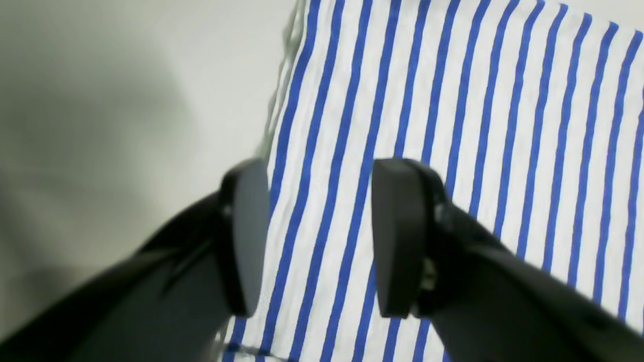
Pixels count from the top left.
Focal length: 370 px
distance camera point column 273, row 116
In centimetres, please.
About 22.0 centimetres.

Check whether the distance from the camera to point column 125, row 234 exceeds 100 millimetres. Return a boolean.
True

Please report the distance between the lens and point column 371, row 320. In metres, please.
0.208 metres or so.

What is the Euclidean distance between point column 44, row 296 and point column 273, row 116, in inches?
Close to 6.2 inches.

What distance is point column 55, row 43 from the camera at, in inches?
Maybe 8.5 inches.

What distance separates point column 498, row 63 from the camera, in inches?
9.3 inches from the camera.

